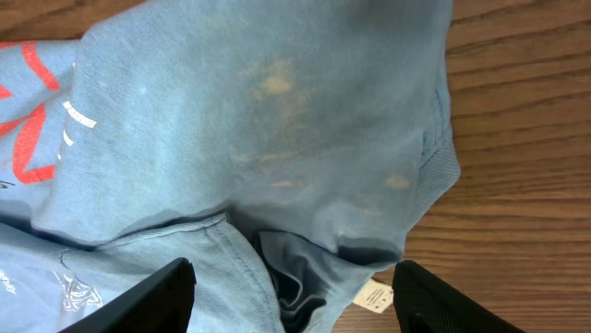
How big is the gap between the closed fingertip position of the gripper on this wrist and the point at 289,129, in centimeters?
7.0

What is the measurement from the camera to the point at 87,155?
0.158 m

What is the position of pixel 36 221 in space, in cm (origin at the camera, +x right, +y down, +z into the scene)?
(-17.1, 3.8, 19.8)

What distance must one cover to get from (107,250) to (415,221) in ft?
0.639

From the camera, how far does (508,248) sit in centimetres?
16.7

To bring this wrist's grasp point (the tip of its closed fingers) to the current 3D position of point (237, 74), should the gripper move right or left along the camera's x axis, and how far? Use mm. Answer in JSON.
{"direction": "left", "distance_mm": 24}

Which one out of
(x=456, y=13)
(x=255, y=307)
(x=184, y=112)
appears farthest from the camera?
(x=255, y=307)

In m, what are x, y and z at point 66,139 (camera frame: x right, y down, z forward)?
(-0.118, -0.014, 0.155)

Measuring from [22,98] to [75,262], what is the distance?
11.2 centimetres

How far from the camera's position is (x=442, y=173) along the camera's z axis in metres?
0.148

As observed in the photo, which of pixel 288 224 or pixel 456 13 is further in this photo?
pixel 288 224

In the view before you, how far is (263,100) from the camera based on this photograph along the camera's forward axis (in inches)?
5.41

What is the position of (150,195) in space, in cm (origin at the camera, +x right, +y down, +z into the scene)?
(-7.9, 1.7, 16.6)

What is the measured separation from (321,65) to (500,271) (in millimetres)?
159

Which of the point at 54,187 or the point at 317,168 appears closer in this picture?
the point at 317,168

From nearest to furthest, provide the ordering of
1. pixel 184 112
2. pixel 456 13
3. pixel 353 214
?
1. pixel 456 13
2. pixel 184 112
3. pixel 353 214

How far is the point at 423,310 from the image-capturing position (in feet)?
0.245

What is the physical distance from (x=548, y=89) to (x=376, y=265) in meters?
0.121

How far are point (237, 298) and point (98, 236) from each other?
3.80 inches

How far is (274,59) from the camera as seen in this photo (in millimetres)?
129

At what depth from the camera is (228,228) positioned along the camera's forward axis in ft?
0.563

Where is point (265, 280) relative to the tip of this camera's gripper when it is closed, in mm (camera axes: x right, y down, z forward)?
(-17, 36, 88)

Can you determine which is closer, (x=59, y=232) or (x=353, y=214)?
(x=353, y=214)

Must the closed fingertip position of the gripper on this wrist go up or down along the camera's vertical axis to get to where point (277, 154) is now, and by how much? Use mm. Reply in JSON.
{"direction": "up", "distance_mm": 40}

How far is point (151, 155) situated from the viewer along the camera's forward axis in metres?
0.153

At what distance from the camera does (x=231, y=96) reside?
137mm

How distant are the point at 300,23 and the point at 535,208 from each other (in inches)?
5.86
